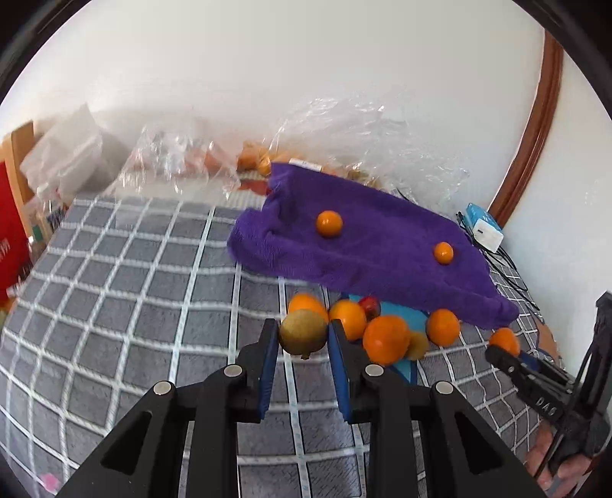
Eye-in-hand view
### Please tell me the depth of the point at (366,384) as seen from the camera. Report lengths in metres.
0.073 m.

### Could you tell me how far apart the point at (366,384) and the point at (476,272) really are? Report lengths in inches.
13.5 in.

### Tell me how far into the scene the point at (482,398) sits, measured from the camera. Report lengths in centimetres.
16.6 cm.

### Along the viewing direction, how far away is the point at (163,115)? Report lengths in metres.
0.357 m.

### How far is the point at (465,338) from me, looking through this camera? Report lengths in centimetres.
22.5 cm.

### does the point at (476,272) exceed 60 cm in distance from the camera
No.

